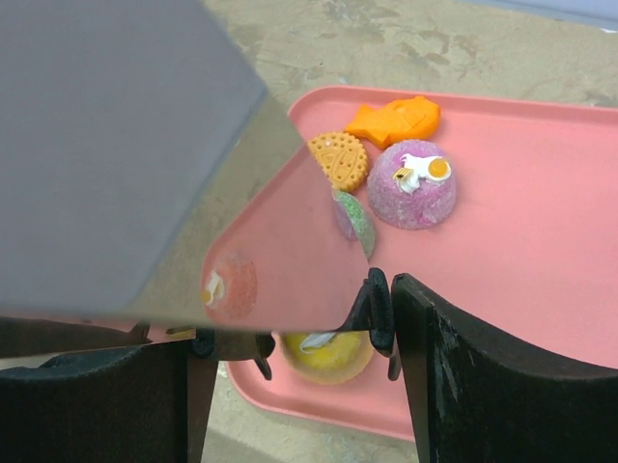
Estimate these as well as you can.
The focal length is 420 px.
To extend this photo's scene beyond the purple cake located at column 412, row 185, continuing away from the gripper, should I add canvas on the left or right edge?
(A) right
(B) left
(A) right
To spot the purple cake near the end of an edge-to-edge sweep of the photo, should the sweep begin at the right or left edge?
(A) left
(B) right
(A) left
